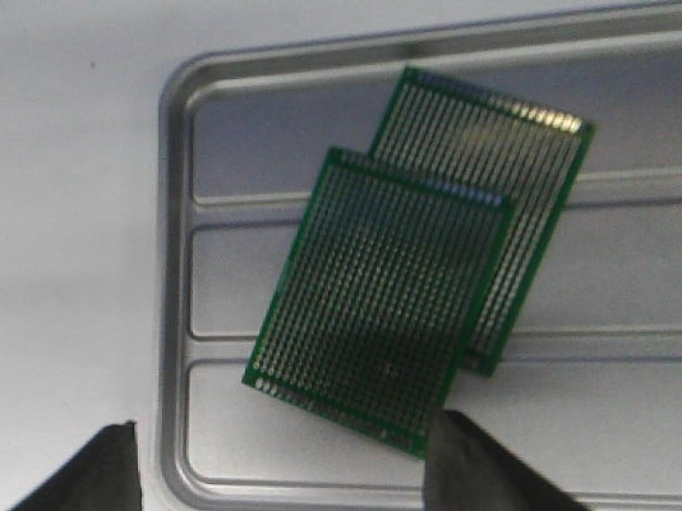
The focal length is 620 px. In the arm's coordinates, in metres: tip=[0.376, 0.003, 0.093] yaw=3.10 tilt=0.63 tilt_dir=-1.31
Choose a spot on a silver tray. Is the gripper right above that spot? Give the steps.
Silver tray: pixel (584, 392)
Where the gripper would land: (335, 455)
Error right in the image ≈ 0.070 m
Error up in the image ≈ 0.015 m
Image right, in the arm's axes = (cos(yaw), sin(yaw)) = (cos(3.10), sin(3.10)) = (-0.999, 0.042)
Image up, in the arm's axes = (-sin(yaw), cos(yaw)) = (-0.042, -0.999)
Move = error right × image right + error up × image up = 0.070 × (-0.999, 0.042) + 0.015 × (-0.042, -0.999) = (-0.071, -0.012) m
Target = tip + move = (0.376, 0.003) + (-0.071, -0.012) = (0.305, -0.009) m
Length of the move = √((-0.071)² + (-0.012)²) = 0.072 m
Lined up (within 0.02 m)? 0.072 ≥ 0.02, so no
